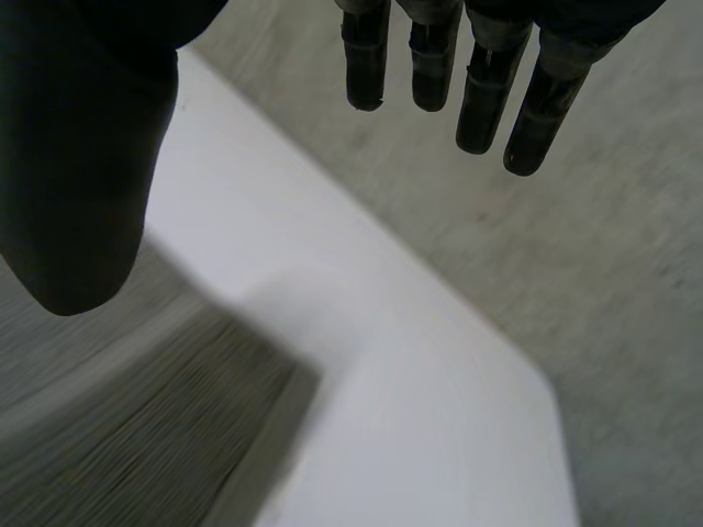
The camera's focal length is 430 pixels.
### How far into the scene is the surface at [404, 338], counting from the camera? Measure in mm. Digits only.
482

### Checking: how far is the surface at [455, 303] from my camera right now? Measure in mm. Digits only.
606

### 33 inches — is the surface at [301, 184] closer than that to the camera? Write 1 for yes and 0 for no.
1

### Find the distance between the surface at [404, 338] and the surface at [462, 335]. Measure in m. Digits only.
0.12

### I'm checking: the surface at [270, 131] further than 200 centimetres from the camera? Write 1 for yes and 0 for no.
0

